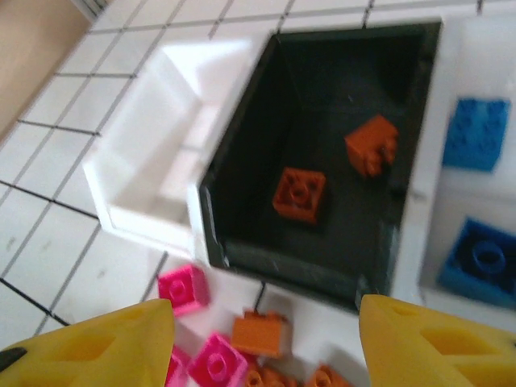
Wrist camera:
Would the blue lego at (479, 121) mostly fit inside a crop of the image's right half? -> yes
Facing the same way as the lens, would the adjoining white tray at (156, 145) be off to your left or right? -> left
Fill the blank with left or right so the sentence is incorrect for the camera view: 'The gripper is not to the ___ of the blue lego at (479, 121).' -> left
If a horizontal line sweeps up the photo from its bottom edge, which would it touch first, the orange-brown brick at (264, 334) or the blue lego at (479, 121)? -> the orange-brown brick
